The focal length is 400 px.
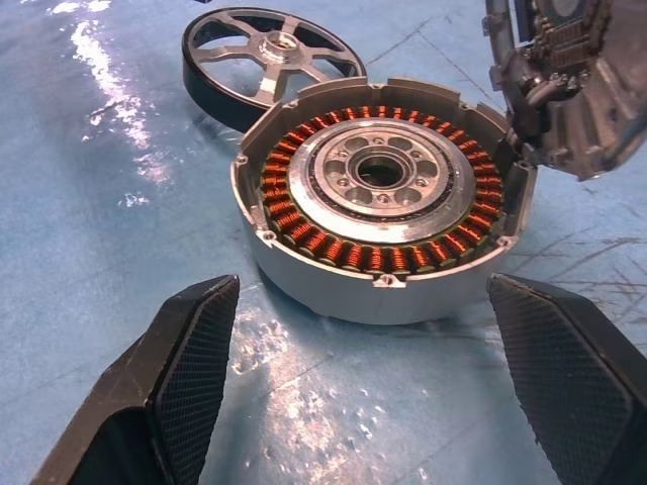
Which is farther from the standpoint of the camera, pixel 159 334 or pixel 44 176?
pixel 44 176

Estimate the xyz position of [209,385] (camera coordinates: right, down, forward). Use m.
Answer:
(-0.023, 0.029, 0.080)

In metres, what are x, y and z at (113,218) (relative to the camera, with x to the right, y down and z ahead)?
(-0.083, -0.010, 0.158)

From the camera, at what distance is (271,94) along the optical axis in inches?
6.91

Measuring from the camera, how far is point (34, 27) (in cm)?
26.1

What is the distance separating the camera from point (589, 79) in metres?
0.09

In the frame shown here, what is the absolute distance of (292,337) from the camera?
0.13 m

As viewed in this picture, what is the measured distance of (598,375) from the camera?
64mm

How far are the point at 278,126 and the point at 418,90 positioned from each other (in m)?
0.06

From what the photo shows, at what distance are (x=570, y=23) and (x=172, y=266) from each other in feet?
0.45

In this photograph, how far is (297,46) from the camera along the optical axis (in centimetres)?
19.1

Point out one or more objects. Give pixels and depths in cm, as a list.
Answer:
- housing (379, 192): 12.5 cm

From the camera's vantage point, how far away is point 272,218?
0.12 meters

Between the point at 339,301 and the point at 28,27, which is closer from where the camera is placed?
the point at 339,301

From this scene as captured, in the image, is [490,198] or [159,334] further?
[490,198]

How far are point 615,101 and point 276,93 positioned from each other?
0.13 m

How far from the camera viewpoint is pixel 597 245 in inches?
5.68

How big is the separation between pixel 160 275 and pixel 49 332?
1.52 inches
